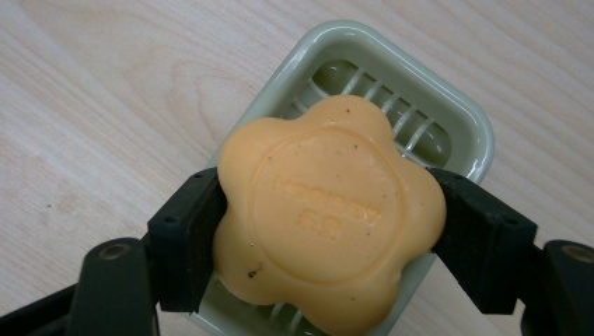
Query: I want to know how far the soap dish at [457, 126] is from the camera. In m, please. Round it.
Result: Roughly 0.12 metres.
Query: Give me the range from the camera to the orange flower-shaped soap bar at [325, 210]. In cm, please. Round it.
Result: About 7 centimetres.
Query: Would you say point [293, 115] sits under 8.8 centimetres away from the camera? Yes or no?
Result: No.
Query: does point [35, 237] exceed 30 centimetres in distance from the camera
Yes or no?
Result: No.
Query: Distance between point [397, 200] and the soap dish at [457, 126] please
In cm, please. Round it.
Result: About 6 centimetres apart.
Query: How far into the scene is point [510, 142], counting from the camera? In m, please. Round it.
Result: That's 0.15 metres.
